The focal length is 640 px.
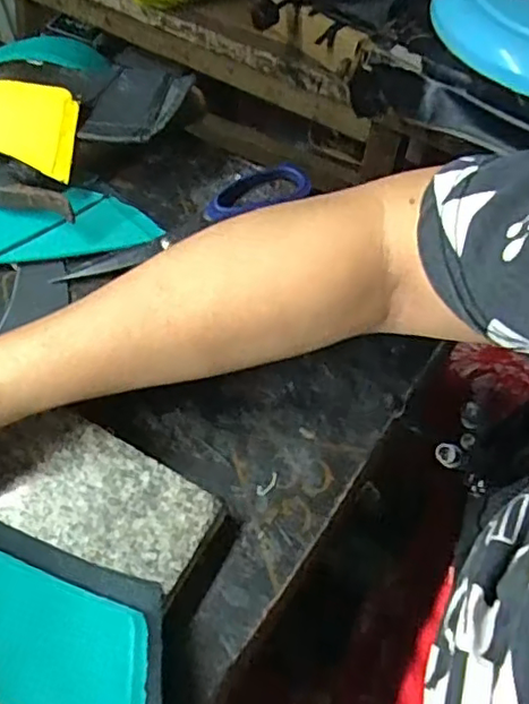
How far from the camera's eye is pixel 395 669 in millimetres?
462

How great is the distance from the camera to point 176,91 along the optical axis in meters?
0.438

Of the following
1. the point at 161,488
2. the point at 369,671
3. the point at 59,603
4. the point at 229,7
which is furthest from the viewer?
the point at 229,7

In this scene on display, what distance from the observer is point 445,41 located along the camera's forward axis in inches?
26.74

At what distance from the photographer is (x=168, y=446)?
366mm

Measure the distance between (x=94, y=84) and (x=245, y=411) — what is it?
0.963 ft

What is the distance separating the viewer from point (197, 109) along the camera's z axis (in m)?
0.495

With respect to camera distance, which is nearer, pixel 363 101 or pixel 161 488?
pixel 161 488

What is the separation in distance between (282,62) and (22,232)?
0.704 meters

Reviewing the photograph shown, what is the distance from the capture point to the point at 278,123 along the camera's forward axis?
1.245m

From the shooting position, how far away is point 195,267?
1.012 feet

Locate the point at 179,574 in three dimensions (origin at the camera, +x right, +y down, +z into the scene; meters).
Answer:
(-0.042, 0.105, 0.317)

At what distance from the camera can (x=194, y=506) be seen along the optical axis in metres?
0.333

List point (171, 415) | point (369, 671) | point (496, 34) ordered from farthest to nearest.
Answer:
point (496, 34), point (369, 671), point (171, 415)

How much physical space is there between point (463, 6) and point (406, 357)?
1.562 ft

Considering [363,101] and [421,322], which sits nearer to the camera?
[421,322]

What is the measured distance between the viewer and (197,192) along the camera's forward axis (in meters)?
0.469

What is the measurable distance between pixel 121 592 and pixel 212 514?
5.6 cm

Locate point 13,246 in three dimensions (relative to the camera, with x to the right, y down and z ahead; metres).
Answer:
(-0.177, -0.074, 0.433)

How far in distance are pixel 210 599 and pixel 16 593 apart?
92 mm

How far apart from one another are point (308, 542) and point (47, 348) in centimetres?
16.5

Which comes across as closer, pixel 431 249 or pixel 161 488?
pixel 431 249

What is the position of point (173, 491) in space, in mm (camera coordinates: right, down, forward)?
(-47, 71, 337)
